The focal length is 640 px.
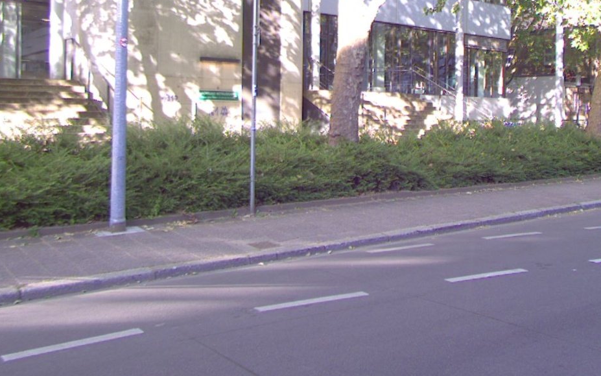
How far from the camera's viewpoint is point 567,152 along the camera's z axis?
15.1m

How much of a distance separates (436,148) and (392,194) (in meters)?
2.29

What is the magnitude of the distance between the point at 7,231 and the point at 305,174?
4.43m

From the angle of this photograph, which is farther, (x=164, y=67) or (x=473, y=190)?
(x=164, y=67)

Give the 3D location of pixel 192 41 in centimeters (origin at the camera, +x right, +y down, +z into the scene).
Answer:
(-293, -386, 1748)

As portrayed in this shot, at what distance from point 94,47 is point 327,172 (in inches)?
351

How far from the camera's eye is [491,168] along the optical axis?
512 inches

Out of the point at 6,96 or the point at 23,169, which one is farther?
the point at 6,96

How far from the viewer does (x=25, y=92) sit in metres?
15.3

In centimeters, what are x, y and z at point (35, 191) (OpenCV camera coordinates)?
(-313, 2, 791)

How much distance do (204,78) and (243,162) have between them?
8267mm

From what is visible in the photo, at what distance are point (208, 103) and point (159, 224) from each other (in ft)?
31.9

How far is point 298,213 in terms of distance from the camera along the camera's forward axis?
9.45 metres

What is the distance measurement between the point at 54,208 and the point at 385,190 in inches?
214

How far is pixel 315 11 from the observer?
68.8ft

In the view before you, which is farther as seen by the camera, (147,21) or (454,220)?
(147,21)

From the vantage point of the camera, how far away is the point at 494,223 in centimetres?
972

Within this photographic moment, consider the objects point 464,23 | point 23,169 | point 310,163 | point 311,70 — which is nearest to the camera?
point 23,169

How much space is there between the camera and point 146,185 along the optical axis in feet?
30.0

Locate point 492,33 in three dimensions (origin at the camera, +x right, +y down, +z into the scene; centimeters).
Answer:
(1008, -776, 3265)

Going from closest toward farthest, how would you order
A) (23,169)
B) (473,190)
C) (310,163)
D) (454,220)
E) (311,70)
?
(23,169) → (454,220) → (310,163) → (473,190) → (311,70)

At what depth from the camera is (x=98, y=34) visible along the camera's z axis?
653 inches

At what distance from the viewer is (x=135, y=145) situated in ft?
33.3
